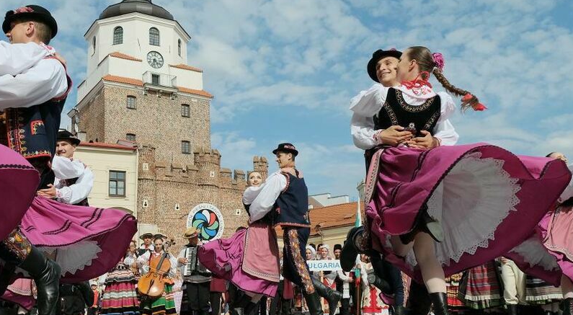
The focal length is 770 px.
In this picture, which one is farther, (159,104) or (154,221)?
(159,104)

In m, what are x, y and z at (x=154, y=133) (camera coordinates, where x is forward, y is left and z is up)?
(55.33, 9.57, 1.73)

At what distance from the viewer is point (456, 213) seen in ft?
16.2

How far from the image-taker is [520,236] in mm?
4893

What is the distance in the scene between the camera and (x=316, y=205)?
66048 mm

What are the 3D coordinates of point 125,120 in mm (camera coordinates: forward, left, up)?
(54437, 11536, 2627)

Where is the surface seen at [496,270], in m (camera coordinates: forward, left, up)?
(9.97, -2.69, -1.45)

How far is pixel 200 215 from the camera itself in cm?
4843

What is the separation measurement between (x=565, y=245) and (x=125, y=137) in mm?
49438

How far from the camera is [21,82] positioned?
4.14 metres

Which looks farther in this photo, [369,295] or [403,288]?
[369,295]

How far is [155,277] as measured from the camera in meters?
12.3

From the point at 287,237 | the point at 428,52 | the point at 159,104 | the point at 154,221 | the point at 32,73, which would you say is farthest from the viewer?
the point at 159,104

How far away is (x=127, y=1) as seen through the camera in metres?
61.5

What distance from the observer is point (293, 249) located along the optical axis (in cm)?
701

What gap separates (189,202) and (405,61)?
1741 inches

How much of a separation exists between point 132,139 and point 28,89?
50.8 meters

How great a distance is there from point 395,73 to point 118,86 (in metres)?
51.6

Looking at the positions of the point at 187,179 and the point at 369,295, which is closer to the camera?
the point at 369,295

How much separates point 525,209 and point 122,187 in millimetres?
42498

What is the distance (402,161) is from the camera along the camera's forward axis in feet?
15.2

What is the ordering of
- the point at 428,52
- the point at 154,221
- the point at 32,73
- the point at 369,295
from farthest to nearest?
the point at 154,221
the point at 369,295
the point at 428,52
the point at 32,73

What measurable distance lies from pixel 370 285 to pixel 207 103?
45.4 metres
